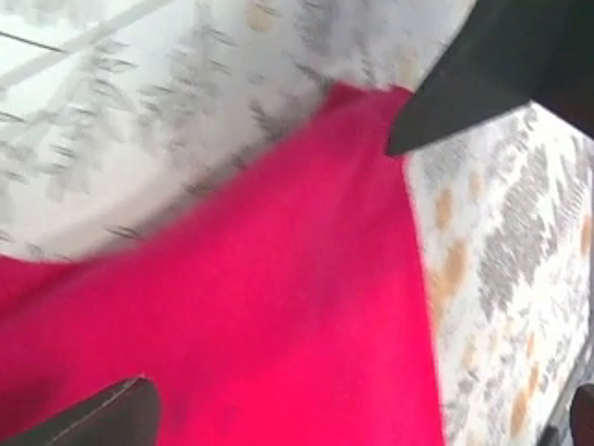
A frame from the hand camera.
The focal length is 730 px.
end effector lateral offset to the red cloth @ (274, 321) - left 2.7 cm
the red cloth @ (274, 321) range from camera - 22.9 cm
